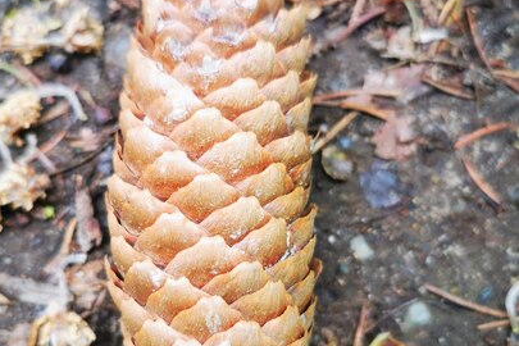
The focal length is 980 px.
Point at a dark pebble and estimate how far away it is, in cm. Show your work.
Position in the image: (381, 186)
Edges: (372, 163), (391, 206)
Size in pixels = √((391 - 372)² + (206 - 163)²) = 47 px
Actual size ≈ 1.0 cm
Depth = focal length · actual size / size in pixels = 980 · 1.0 / 47 = 20.9 cm
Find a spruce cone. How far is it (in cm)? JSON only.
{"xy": [215, 250], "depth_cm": 16.3}
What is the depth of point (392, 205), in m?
0.207
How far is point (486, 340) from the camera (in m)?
0.201
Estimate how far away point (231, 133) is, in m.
0.164
